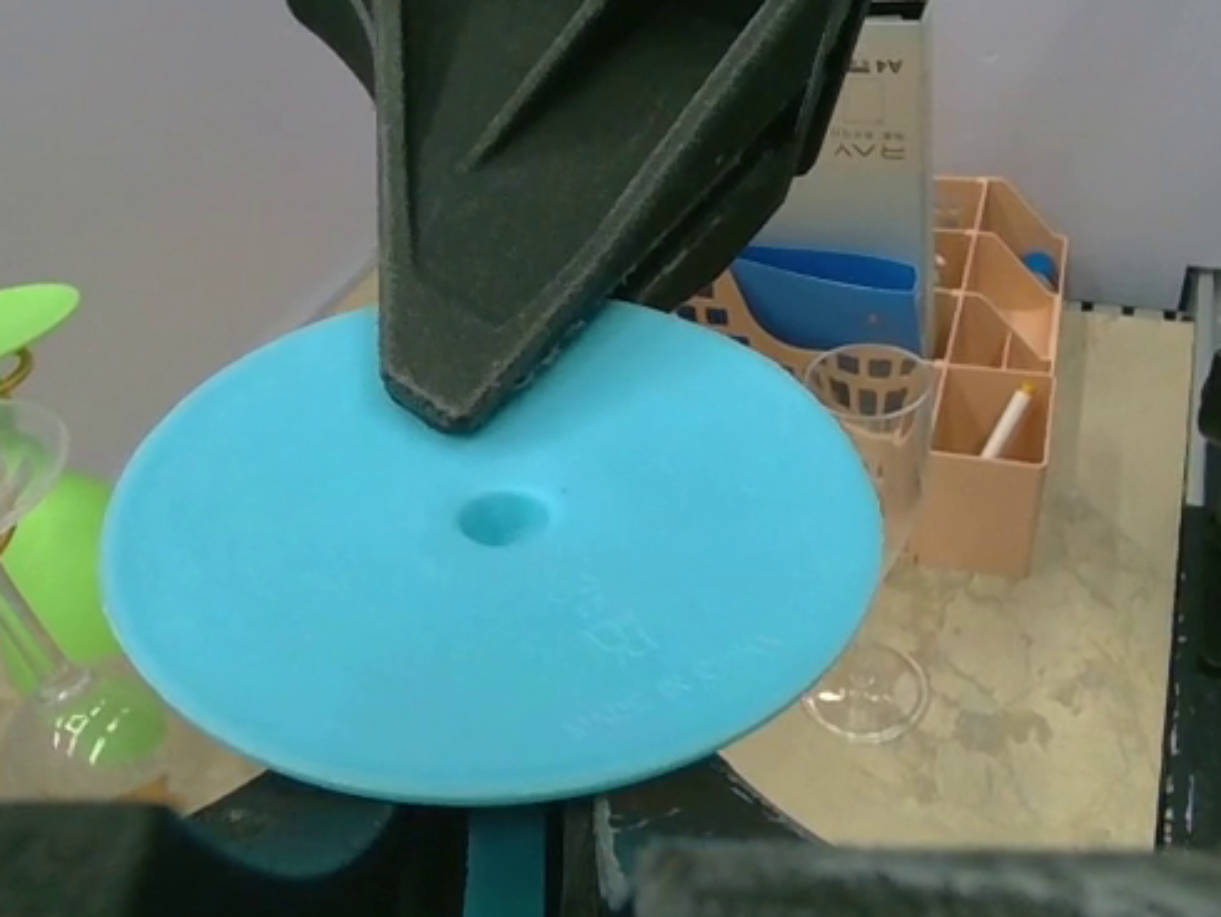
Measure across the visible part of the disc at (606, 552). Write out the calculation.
Physical size ~ 7.1 cm
Edge pixels: (103, 567), (880, 545)
Size in the image = sqrt((880 - 103)**2 + (567 - 545)**2) = 777 px
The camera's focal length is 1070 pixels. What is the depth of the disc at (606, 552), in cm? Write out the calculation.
Distance = focal length * physical size / size in the image = 1070 * 7.1 / 777 = 9.8 cm
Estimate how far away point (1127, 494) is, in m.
0.66
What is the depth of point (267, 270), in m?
0.95
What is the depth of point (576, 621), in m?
0.10
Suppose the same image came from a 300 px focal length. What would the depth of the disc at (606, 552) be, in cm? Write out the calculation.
Distance = focal length * physical size / size in the image = 300 * 7.1 / 777 = 2.7 cm
